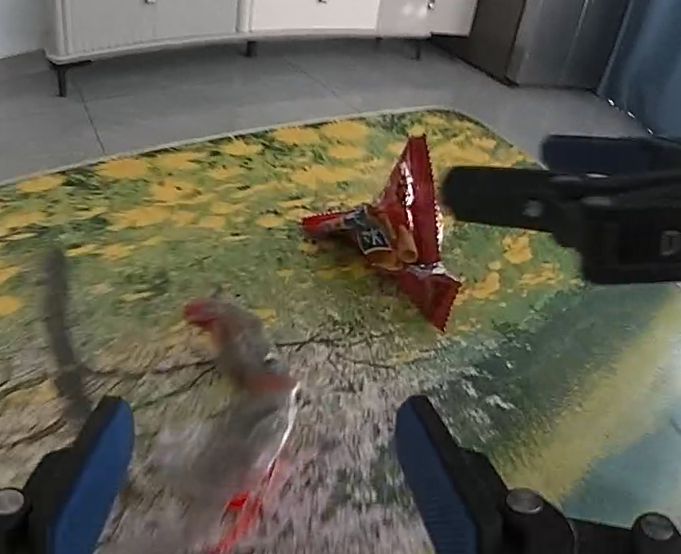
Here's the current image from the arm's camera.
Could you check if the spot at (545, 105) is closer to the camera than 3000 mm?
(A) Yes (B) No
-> (A) Yes
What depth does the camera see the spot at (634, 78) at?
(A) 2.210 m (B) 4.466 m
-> (A) 2.210 m
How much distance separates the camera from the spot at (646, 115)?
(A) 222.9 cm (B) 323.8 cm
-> (A) 222.9 cm
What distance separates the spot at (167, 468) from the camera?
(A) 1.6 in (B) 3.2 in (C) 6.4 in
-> (C) 6.4 in
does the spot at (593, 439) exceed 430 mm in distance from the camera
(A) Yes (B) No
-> (B) No
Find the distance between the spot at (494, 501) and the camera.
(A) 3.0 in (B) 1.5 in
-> (A) 3.0 in
